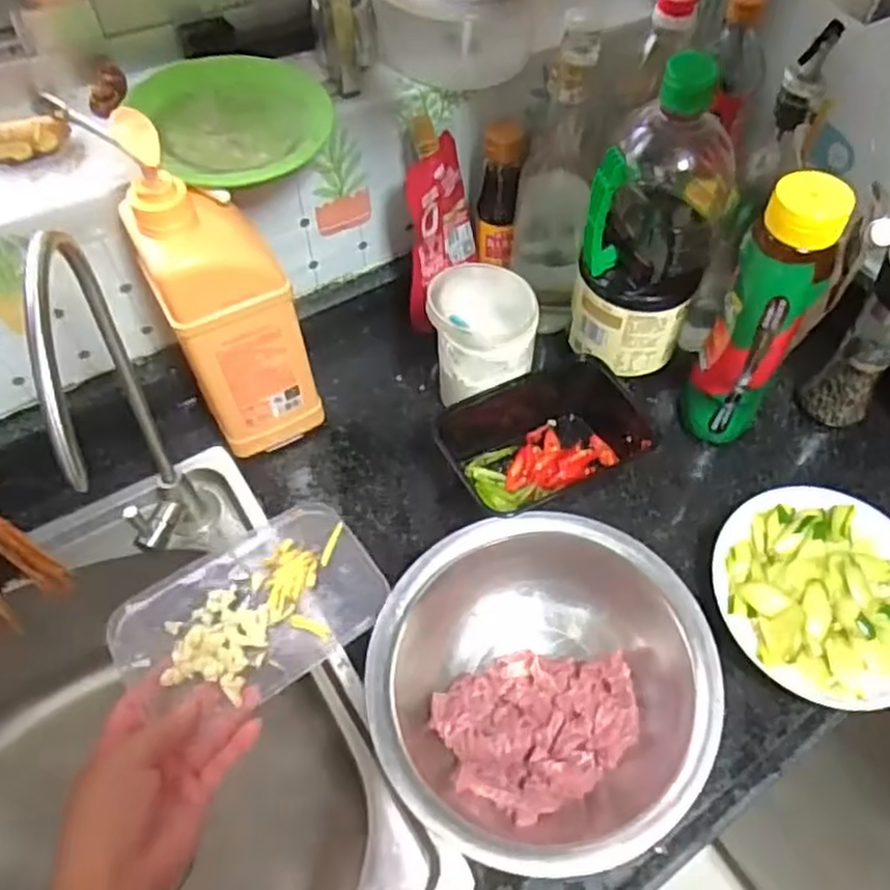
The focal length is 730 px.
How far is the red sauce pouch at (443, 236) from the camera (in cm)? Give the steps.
Endpoints: (420, 116), (430, 329)
True span ≈ 19.0 cm
Apparent span = √((430 - 420)² + (329 - 116)²) = 213 px
Depth = focal length · true span / apparent span = 730 · 19.0 / 213 = 65.1 cm
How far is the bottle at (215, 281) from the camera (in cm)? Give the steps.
Endpoints: (126, 106), (292, 442)
True span ≈ 27.4 cm
Apparent span = √((292 - 126)² + (442 - 106)²) = 375 px
Depth = focal length · true span / apparent span = 730 · 27.4 / 375 = 53.3 cm
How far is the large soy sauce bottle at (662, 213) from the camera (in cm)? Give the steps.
Endpoints: (710, 54), (597, 359)
True span ≈ 26.4 cm
Apparent span = √((710 - 597)² + (359 - 54)²) = 325 px
Depth = focal length · true span / apparent span = 730 · 26.4 / 325 = 59.3 cm
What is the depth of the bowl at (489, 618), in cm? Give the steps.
Endpoints: (544, 512), (544, 878)
True span ≈ 25.2 cm
Apparent span = 878 - 512 = 366 px
Depth = focal length · true span / apparent span = 730 · 25.2 / 366 = 50.3 cm
